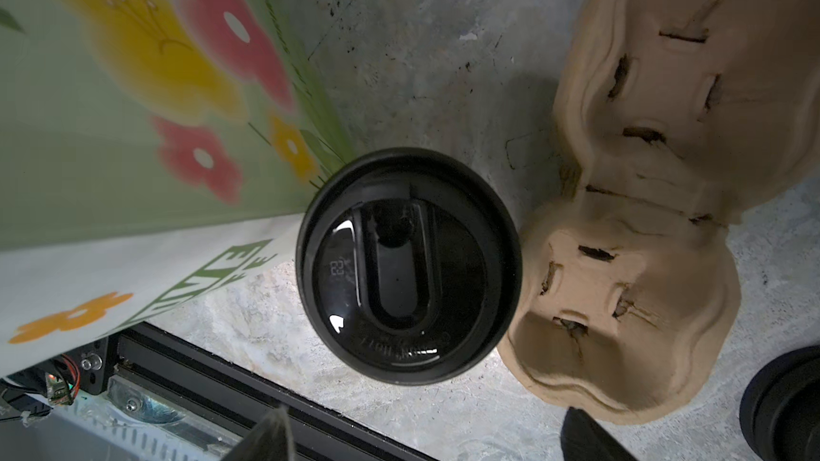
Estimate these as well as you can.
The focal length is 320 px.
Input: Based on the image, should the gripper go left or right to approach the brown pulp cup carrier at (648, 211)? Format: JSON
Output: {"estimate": "right"}
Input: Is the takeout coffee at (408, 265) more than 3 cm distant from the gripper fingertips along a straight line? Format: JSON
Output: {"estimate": true}
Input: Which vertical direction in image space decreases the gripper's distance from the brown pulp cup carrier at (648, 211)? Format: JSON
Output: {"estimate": "up"}
